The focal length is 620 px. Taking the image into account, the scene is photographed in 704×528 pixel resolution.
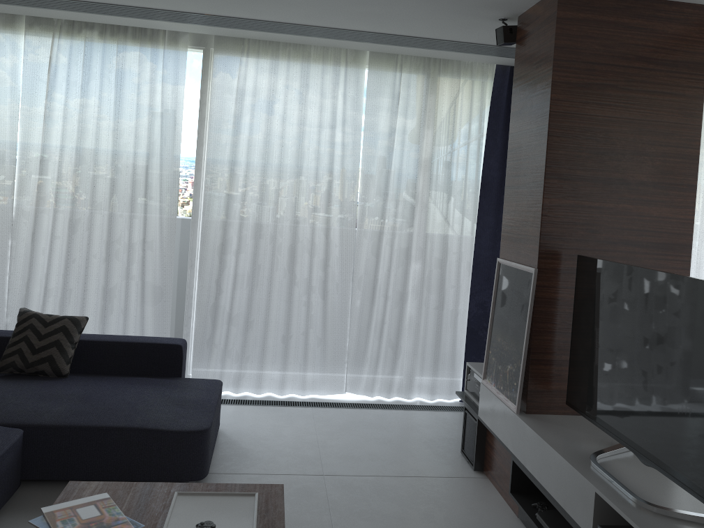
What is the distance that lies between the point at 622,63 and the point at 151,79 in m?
3.05

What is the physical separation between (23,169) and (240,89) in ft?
5.24

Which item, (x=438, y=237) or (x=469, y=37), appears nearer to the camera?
(x=469, y=37)

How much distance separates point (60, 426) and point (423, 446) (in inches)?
80.5

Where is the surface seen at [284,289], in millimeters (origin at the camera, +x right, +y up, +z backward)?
(-494, -180, -4532)

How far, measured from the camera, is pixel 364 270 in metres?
4.61

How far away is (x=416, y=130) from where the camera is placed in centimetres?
450

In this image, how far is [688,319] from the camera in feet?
6.94

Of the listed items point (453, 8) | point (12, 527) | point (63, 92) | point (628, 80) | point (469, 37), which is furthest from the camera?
point (63, 92)

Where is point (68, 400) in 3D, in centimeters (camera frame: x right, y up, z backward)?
(-146, -70, -326)

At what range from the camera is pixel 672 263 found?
305cm

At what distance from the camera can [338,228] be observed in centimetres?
452

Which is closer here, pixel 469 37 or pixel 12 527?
pixel 12 527

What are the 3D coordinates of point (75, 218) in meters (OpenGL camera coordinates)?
(-1.94, 0.32, -4.30)

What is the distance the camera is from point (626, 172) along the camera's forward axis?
297 centimetres

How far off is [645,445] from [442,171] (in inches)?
104

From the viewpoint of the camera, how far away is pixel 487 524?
301 cm

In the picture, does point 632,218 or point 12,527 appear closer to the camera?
point 12,527

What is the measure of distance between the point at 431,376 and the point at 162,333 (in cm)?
200

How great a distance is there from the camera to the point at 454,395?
4.80m

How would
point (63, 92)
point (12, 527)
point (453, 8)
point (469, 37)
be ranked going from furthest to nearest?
point (63, 92), point (469, 37), point (453, 8), point (12, 527)

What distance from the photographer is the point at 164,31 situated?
426 centimetres

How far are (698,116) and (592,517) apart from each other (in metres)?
1.96
